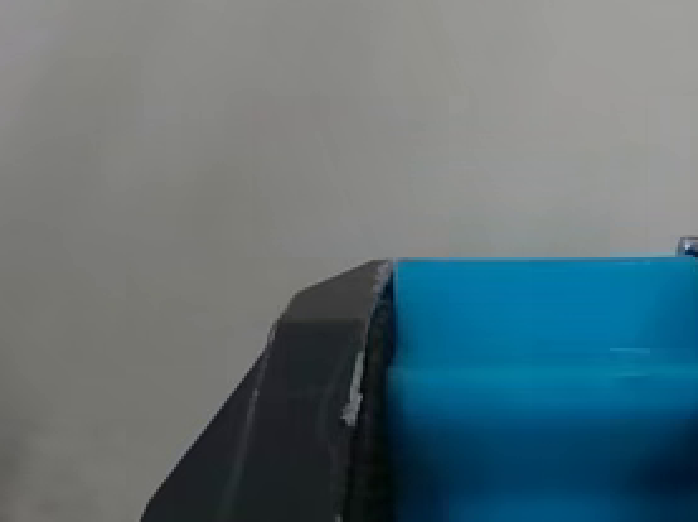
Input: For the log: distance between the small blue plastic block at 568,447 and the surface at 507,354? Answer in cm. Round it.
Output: It's about 1 cm.
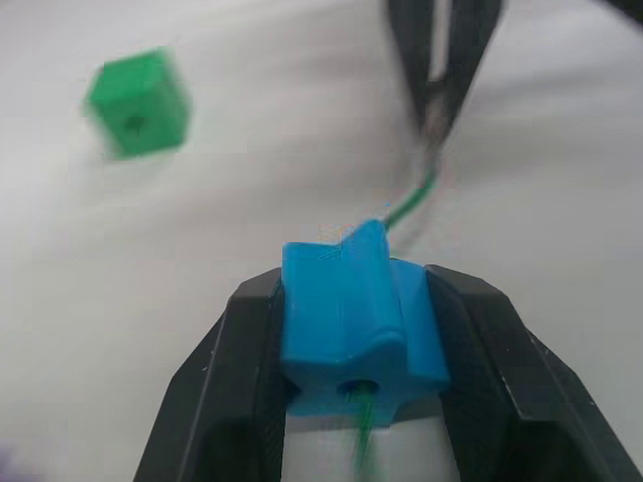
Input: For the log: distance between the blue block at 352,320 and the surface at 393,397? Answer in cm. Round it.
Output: It's about 2 cm.
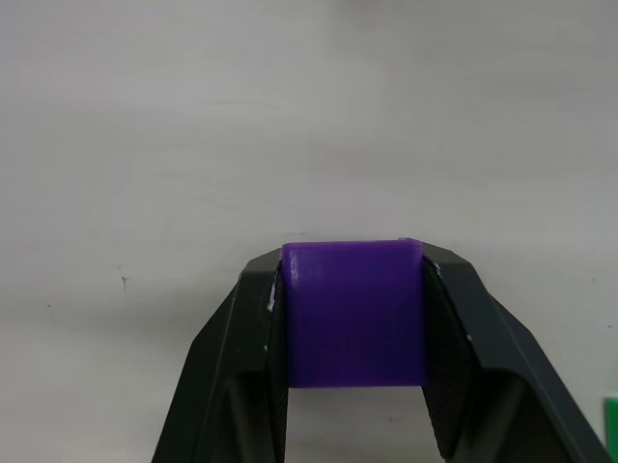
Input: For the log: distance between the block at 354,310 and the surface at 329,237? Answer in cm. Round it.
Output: It's about 3 cm.
